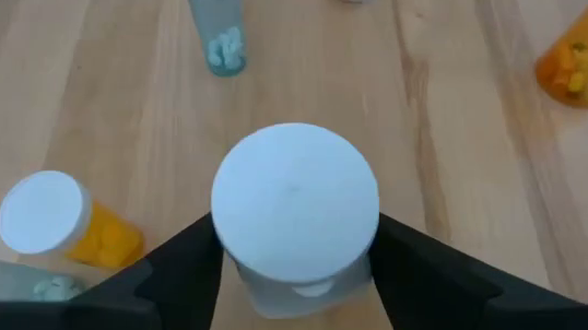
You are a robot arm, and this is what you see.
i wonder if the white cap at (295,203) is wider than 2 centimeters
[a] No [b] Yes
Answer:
[b]
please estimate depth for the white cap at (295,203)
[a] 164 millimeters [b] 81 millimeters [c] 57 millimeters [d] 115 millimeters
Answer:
[b]
